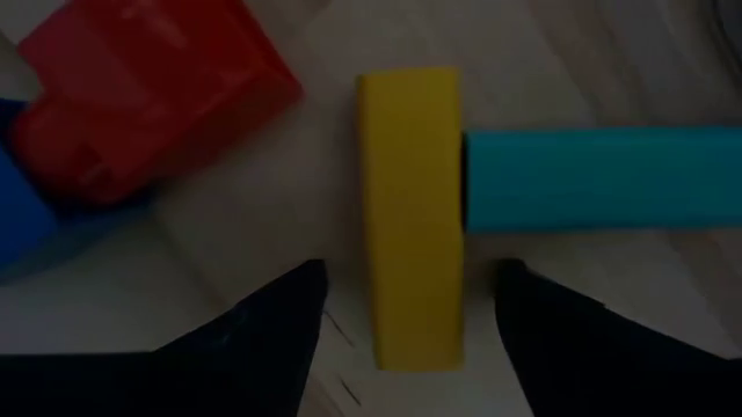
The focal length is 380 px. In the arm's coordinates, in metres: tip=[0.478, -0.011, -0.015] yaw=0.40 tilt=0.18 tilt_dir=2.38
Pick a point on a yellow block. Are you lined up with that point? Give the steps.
Yellow block: at (408, 97)
Spot straight below the gripper: (411, 273)
Gap right in the picture: about -0.002 m
Gap up in the picture: about 0.047 m
Picture right, in the arm's axes = (cos(yaw), sin(yaw)) = (cos(0.40), sin(0.40)) = (0.921, 0.389)
Picture up, in the arm's axes = (-sin(yaw), cos(yaw)) = (-0.389, 0.921)
Move = gap right * picture right + gap up * picture up = -0.002 * (0.921, 0.389) + 0.047 * (-0.389, 0.921) = (-0.020, 0.043) m
New position = tip + move = (0.478, -0.011) + (-0.020, 0.043) = (0.458, 0.032) m
Length of the move = sqrt((-0.020)^2 + 0.043^2) = 0.047 m
Lined up (within 0.02 m)? 0.047 >= 0.02, so no
